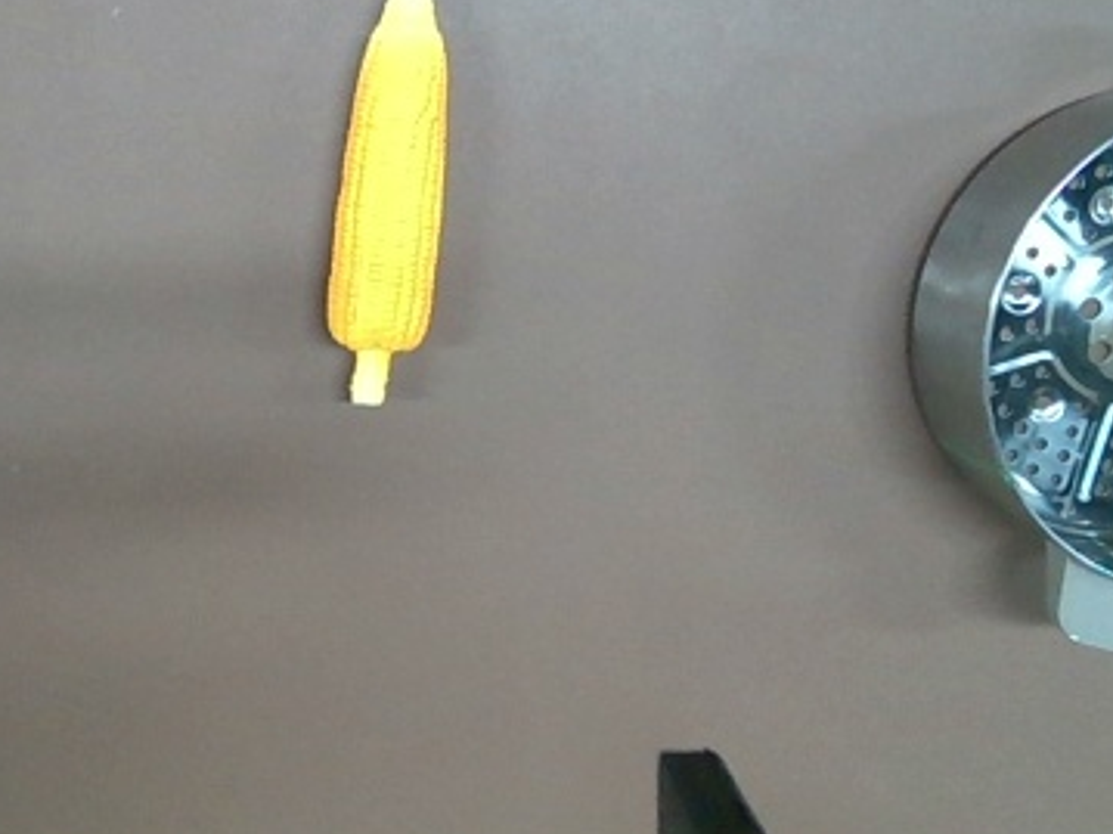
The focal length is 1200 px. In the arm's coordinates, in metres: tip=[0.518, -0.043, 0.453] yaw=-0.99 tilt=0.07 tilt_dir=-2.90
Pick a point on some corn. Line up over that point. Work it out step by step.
Corn: pixel (392, 175)
Going straight down, the gripper lands at: (377, 297)
Error right in the image ≈ 0.007 m
Error up in the image ≈ 0.059 m
Image right, in the arm's axes = (cos(yaw), sin(yaw)) = (cos(-0.99), sin(-0.99)) = (0.549, -0.836)
Image up, in the arm's axes = (-sin(yaw), cos(yaw)) = (0.836, 0.549)
Move = error right · image right + error up · image up = 0.007 · (0.549, -0.836) + 0.059 · (0.836, 0.549) = (0.053, 0.027) m
New position = tip + move = (0.518, -0.043) + (0.053, 0.027) = (0.571, -0.016) m
Distance to move = √(0.053² + 0.027²) = 0.059 m
Lined up before moving (within 0.02 m)? 0.059 ≥ 0.02, so no
